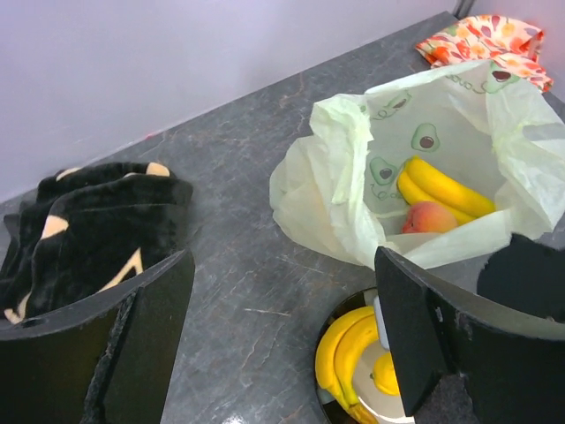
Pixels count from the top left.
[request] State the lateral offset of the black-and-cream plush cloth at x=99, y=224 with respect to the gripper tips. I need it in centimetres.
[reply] Left by 25.5 cm
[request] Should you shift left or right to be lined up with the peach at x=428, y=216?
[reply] Right
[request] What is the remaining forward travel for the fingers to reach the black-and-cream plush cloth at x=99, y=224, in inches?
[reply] 8.2 in
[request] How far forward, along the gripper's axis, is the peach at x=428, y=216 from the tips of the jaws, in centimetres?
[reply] 23.3 cm
